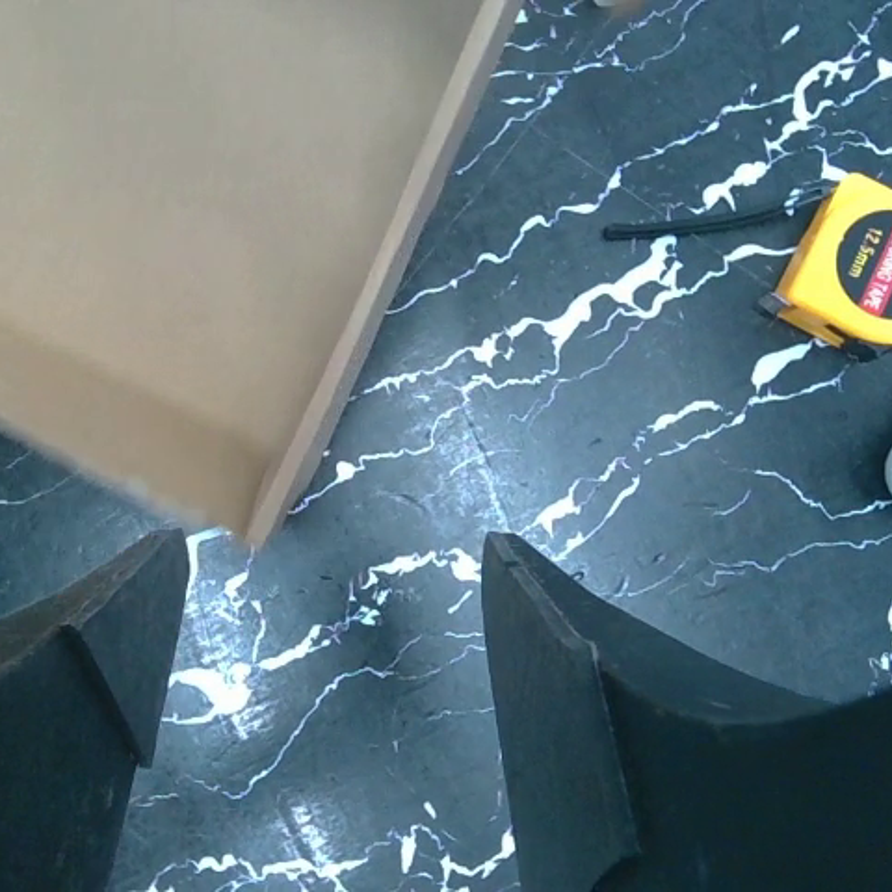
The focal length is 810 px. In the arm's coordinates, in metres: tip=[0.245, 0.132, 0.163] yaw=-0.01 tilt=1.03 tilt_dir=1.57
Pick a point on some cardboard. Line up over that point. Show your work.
Cardboard: at (82, 199)
Spot straight below the gripper: (351, 566)
Offset right in the image ~ -0.081 m
Offset up in the image ~ 0.111 m
Image right, in the arm's axes = (cos(yaw), sin(yaw)) = (cos(-0.01), sin(-0.01)) = (1.000, -0.010)
Image up, in the arm's axes = (-sin(yaw), cos(yaw)) = (0.010, 1.000)
Move = offset right * image right + offset up * image up = -0.081 * (1.000, -0.010) + 0.111 * (0.010, 1.000) = (-0.080, 0.112) m
Target = tip + move = (0.245, 0.132) + (-0.080, 0.112) = (0.165, 0.244) m
Length of the move = sqrt((-0.080)**2 + 0.112**2) = 0.138 m
Lined up before the move (within 0.02 m)? 0.138 >= 0.02, so no
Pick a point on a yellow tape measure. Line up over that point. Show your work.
Yellow tape measure: at (876, 283)
Spot straight below the gripper: (351, 566)
Offset right in the image ~ 0.187 m
Offset up in the image ~ 0.097 m
Image right, in the arm's axes = (cos(yaw), sin(yaw)) = (cos(-0.01), sin(-0.01)) = (1.000, -0.010)
Image up, in the arm's axes = (-sin(yaw), cos(yaw)) = (0.010, 1.000)
Move = offset right * image right + offset up * image up = 0.187 * (1.000, -0.010) + 0.097 * (0.010, 1.000) = (0.188, 0.095) m
Target = tip + move = (0.245, 0.132) + (0.188, 0.095) = (0.433, 0.227) m
Length of the move = sqrt(0.188**2 + 0.095**2) = 0.211 m
Lined up before the move (within 0.02 m)? 0.211 >= 0.02, so no
